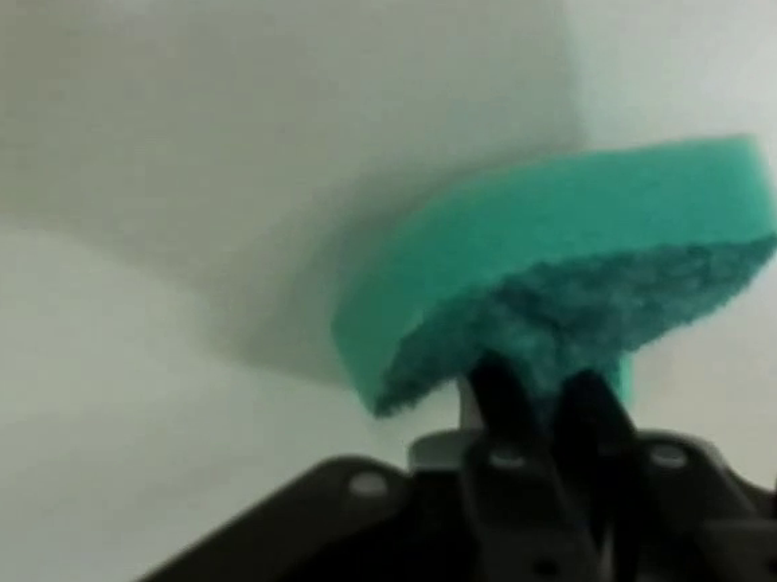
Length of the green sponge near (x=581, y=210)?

2.5 inches

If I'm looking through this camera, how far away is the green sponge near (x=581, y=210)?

5.3 inches

